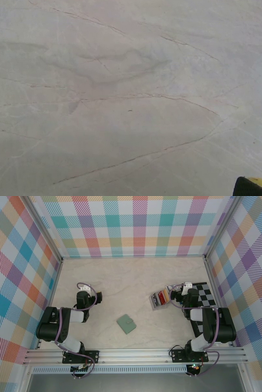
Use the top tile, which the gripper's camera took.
How far are the bare pale table @ (116, 69) and the point at (124, 21) from each other in inches? No need to be exact. Digits only.
2

How far are the point at (51, 102) and the point at (29, 27) from each other in inches? No need to be exact. Digits only.
3

How far are the point at (220, 170) and the point at (12, 157) from each other in inches? No need to be exact. Digits only.
5

How far are the point at (8, 181) and the point at (194, 63) from each other in inches? No need to be exact. Digits only.
6

What's the range from the camera to the bare pale table @ (116, 69) in inches? No need to be exact. Digits only.
8

What's the depth of the point at (194, 63) in this frame in inches? No need to be exact. Digits only.
8

Range to the point at (12, 157) in inches? No need to be exact. Digits only.
6

